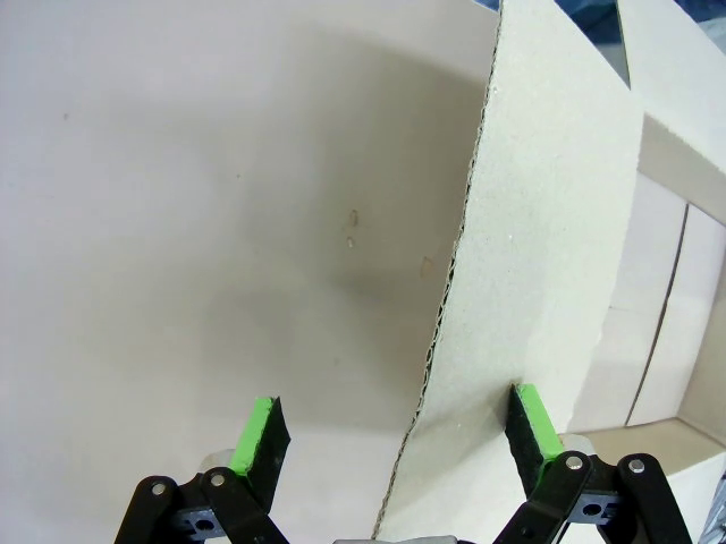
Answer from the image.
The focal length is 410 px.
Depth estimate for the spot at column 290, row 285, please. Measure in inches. 8.8 inches
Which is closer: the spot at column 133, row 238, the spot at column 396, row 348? the spot at column 133, row 238
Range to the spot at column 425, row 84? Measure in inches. 8.6 inches
